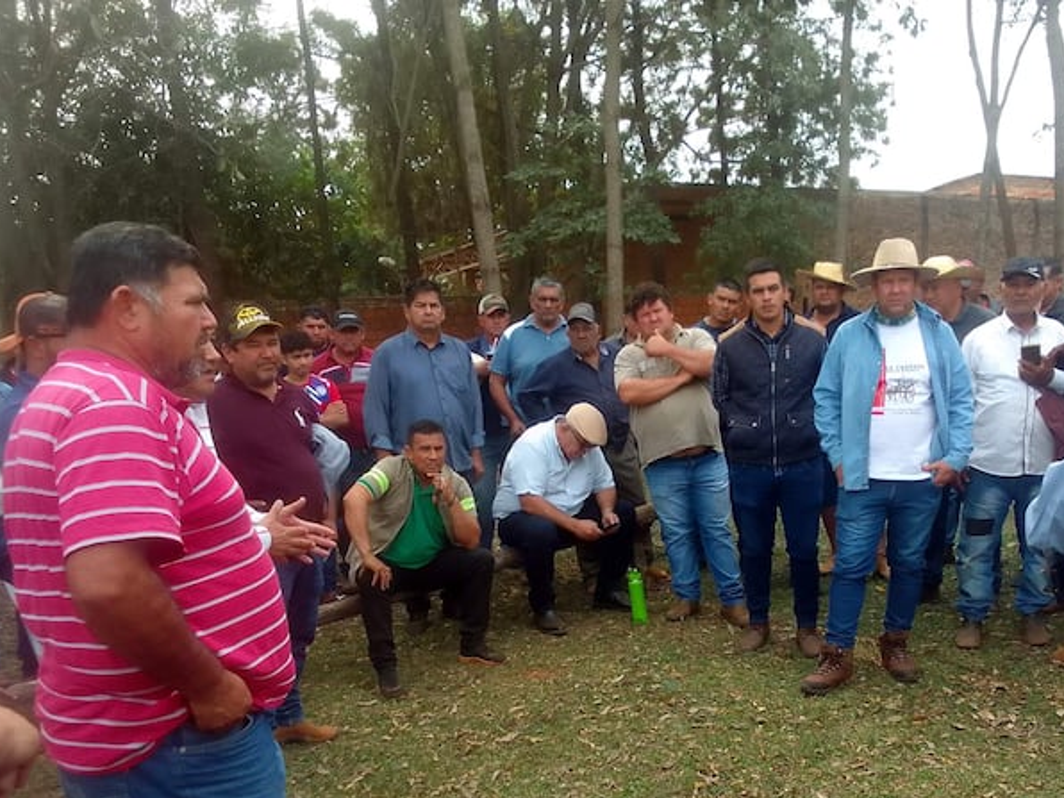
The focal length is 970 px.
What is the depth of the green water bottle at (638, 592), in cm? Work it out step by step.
Edge pixels: (633, 567), (641, 625)
True span ~ 36.8 cm
Span in pixels = sqrt((641 - 633)**2 + (625 - 567)**2) = 59 px
Depth = focal length * true span / span in pixels = 970 * 36.8 / 59 = 605.0 cm
